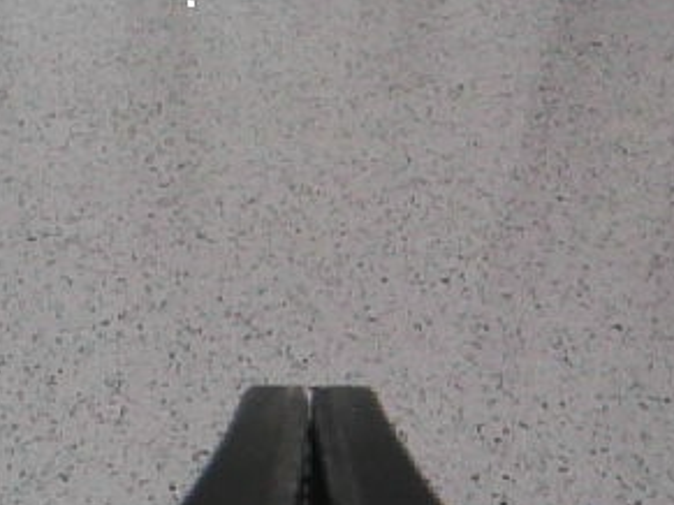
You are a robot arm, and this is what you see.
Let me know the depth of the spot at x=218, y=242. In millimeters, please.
About 401 mm.

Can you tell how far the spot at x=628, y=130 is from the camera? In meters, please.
Looks like 0.480 m.

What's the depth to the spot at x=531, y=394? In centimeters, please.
About 35.3 cm from the camera.

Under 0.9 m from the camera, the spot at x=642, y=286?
Yes.

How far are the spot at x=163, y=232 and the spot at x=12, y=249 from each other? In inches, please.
Just about 2.0 in.

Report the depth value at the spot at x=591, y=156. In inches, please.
18.2 in.

